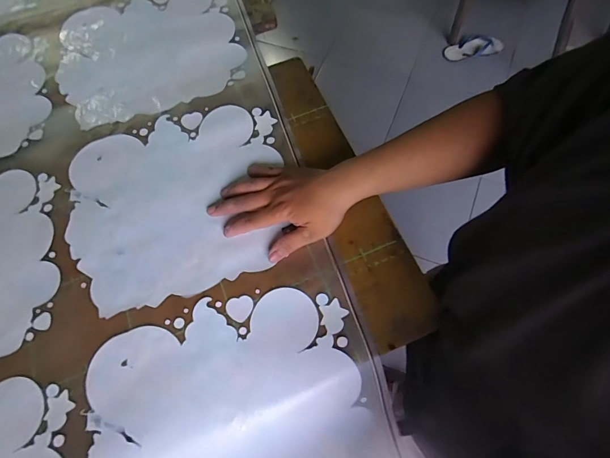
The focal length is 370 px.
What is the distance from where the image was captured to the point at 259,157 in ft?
1.496

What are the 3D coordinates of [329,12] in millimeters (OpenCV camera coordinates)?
(108, -970, 1679)

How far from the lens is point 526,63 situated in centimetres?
159.9

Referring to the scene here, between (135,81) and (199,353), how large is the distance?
38.4cm

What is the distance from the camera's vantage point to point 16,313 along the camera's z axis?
15.56 inches

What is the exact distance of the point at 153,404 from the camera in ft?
1.153

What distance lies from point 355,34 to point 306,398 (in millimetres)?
1686

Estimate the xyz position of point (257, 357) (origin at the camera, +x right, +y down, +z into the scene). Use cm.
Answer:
(-4.6, 12.4, 36.3)

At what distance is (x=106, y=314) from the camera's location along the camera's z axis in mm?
391

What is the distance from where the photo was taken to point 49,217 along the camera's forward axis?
0.443 metres

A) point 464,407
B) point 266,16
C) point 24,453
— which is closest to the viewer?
point 464,407

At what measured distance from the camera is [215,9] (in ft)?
1.861

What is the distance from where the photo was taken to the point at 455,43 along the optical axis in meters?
1.587

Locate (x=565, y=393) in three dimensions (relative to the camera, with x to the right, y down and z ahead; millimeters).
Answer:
(140, 88, 202)

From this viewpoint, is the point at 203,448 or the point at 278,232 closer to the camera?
the point at 203,448

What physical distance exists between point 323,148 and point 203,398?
0.300 metres

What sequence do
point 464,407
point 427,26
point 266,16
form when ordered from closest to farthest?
point 464,407
point 266,16
point 427,26

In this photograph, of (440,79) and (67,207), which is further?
(440,79)

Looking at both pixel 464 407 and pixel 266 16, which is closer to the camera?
pixel 464 407

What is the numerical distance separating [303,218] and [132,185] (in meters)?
0.219

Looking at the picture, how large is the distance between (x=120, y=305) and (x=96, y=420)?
4.23 inches

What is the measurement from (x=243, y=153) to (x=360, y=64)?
1.487 meters

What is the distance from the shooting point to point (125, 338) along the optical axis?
380 mm
